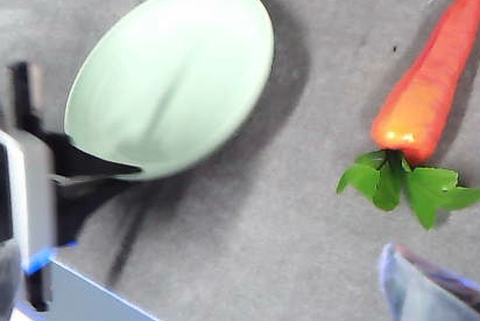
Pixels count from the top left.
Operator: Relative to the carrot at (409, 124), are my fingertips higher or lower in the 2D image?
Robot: Lower.
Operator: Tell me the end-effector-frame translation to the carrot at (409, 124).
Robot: Right by 0.129 m / down by 0.027 m / forward by 0.201 m.
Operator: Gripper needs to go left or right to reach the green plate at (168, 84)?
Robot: Left.
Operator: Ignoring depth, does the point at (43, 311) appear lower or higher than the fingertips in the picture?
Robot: Lower.
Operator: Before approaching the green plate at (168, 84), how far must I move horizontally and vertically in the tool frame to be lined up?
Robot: Left by 0.032 m / down by 0.037 m.
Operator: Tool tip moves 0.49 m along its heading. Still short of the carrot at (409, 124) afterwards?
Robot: No.
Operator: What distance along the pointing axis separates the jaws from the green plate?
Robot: 0.351 m.
